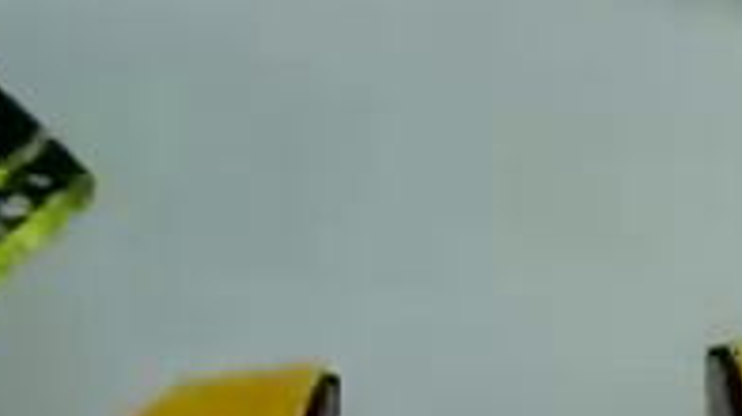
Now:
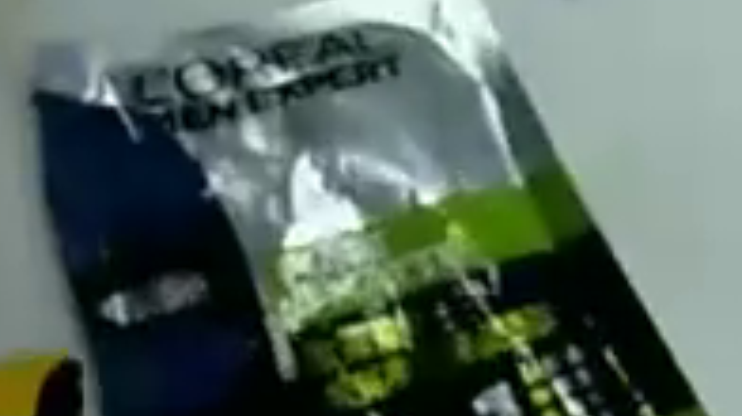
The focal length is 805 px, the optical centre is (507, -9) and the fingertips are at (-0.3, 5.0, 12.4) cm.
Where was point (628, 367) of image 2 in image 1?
[46, 177]
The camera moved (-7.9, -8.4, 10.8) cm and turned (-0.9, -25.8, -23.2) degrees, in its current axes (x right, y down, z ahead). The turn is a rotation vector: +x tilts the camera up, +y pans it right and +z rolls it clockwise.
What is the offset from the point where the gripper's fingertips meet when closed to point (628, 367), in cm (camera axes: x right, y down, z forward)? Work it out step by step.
In image 1: (46, 177)
Lens distortion: too large to triangulate
Estimated depth ≈ 15.6 cm
Right of the camera ≈ 2.6 cm
Down from the camera ≈ 8.0 cm
From the fingertips = (right, down, depth) - fingertips = (2.6, 8.0, 15.6) - (-0.3, 5.0, 12.4) = (2.9, 3.0, 3.2) cm
Between the fingers? no
